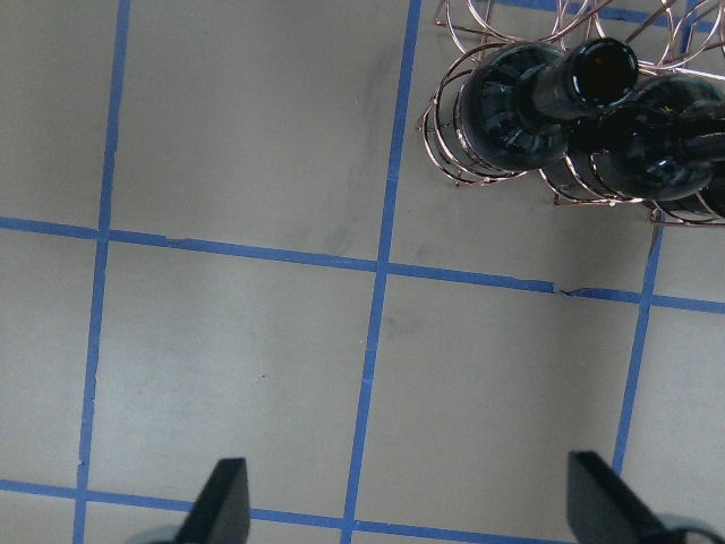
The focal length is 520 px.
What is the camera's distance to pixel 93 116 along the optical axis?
44.6 centimetres

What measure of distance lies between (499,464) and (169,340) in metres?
0.318

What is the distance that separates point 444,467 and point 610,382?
0.553 ft

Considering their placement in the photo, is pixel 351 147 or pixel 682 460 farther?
pixel 682 460

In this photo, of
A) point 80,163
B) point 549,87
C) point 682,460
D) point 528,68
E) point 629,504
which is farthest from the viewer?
point 682,460

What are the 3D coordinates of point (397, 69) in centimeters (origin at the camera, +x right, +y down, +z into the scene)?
(2.4, -16.9, 44.6)

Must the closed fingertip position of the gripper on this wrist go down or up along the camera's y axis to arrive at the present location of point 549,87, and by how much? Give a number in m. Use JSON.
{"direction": "up", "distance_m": 0.136}

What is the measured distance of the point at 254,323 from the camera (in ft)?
1.521

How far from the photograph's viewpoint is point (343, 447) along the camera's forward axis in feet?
1.558

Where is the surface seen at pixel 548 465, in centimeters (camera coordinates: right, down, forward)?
(16.5, 18.0, 47.9)

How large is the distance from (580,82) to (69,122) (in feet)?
1.379

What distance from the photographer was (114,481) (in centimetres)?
47.5

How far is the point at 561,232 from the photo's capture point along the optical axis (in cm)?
46.0

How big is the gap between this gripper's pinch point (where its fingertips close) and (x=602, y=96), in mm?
153

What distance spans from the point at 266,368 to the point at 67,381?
178 millimetres

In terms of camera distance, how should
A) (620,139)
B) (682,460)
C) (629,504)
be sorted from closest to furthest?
(629,504) → (620,139) → (682,460)

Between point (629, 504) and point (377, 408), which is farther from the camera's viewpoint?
point (377, 408)

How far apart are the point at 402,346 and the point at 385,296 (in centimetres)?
4.7

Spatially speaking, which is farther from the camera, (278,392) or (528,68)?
(278,392)

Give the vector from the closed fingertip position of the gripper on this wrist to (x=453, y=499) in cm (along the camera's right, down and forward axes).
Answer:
(6.7, 15.2, 32.1)

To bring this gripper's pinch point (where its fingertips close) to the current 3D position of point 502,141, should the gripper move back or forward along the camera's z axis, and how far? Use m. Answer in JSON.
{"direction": "forward", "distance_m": 0.118}

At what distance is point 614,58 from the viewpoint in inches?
7.67

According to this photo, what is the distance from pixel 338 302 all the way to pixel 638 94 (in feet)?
0.907

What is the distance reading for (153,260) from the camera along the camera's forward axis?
45.7 centimetres

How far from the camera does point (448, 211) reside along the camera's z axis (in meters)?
0.457

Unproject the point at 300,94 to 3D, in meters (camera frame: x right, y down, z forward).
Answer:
(-0.058, -0.148, 0.446)

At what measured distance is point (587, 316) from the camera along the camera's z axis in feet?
1.533
